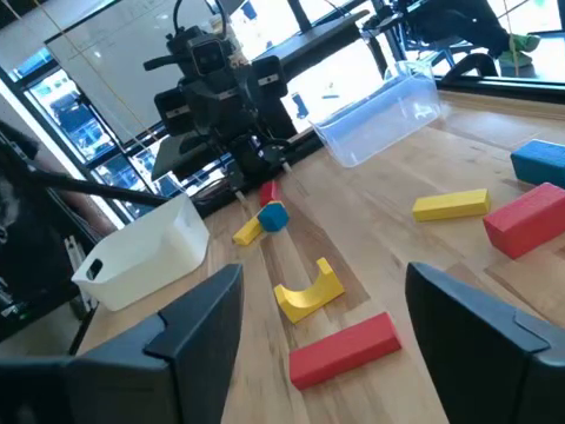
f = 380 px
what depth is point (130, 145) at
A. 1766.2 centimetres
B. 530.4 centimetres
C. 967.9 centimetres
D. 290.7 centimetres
D
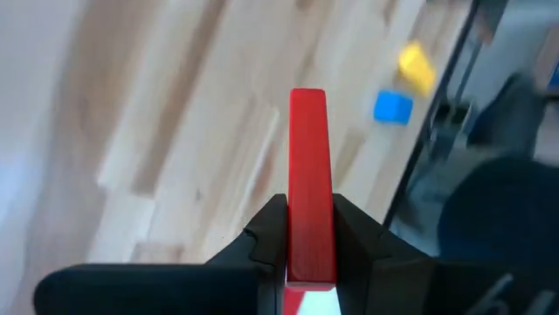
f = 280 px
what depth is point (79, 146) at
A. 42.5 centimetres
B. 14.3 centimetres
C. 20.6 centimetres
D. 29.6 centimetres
C
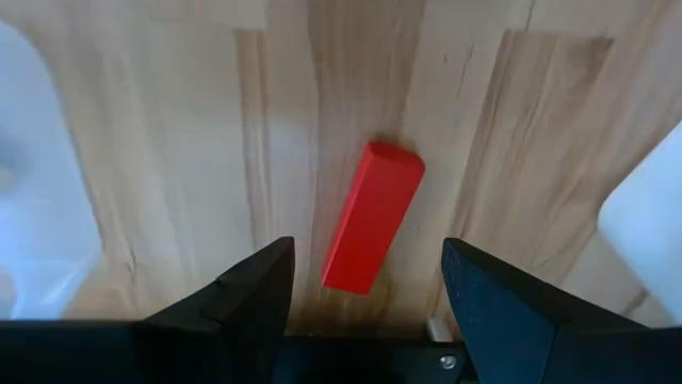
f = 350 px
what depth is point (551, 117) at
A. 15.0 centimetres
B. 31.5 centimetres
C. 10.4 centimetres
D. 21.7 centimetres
A
